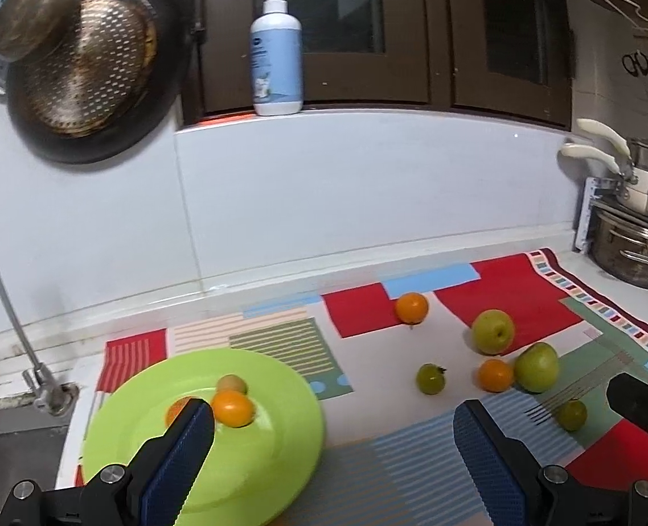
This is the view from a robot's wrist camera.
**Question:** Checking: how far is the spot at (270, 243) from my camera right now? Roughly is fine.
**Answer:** 18 in.

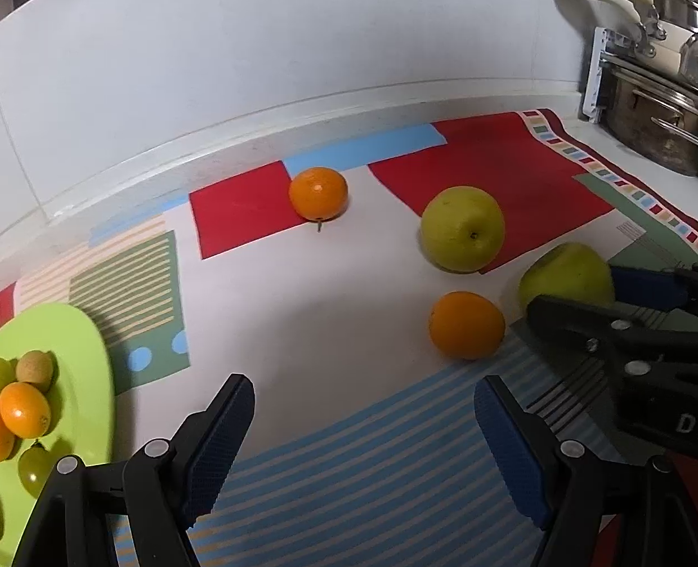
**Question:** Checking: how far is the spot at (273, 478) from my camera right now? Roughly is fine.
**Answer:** 5 in.

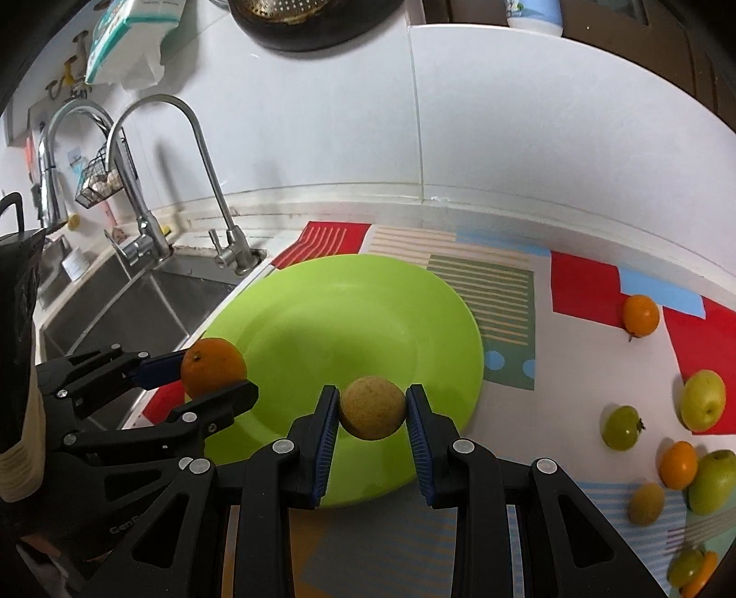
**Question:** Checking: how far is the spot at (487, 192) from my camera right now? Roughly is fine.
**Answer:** 11 in.

